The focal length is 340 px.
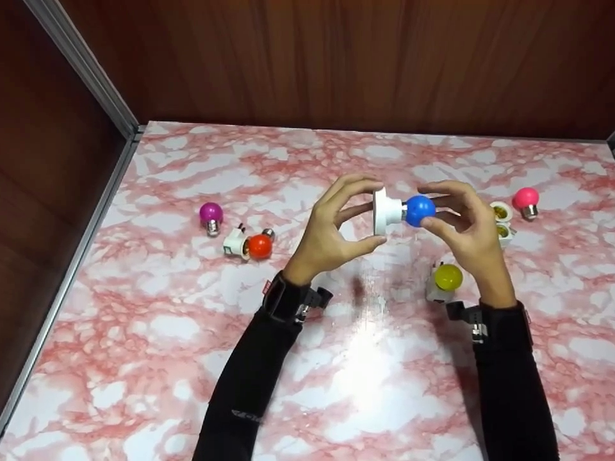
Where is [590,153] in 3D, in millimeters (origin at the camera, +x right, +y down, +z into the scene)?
(656, -179, 730)

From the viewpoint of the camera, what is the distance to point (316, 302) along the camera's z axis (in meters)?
0.48

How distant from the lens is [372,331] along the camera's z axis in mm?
570

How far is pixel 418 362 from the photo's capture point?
0.54 m

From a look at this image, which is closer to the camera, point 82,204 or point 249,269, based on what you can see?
point 249,269

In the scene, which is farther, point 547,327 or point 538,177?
point 538,177

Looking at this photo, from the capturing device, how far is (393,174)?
2.405 feet

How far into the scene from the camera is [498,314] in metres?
0.42

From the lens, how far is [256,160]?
776 millimetres

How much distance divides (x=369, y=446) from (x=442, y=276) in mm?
278

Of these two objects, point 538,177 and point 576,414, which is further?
point 538,177

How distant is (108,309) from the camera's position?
624 millimetres

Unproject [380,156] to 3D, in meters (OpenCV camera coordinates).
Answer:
(0.167, -0.170, 0.763)

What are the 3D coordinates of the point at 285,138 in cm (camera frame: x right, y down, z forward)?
(-4.9, -21.7, 80.2)

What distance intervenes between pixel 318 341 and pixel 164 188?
46.3cm

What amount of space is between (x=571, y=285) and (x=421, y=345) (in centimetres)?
30.9

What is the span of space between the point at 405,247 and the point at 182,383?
0.45 m

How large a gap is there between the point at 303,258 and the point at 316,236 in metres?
0.04

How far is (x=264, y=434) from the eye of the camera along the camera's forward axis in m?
0.51

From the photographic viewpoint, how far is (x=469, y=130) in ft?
2.59

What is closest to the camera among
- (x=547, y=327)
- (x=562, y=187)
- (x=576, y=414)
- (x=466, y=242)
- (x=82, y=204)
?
(x=466, y=242)

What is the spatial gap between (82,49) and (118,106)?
135 millimetres

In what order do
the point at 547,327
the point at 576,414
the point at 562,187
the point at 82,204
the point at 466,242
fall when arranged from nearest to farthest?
the point at 466,242
the point at 576,414
the point at 547,327
the point at 562,187
the point at 82,204
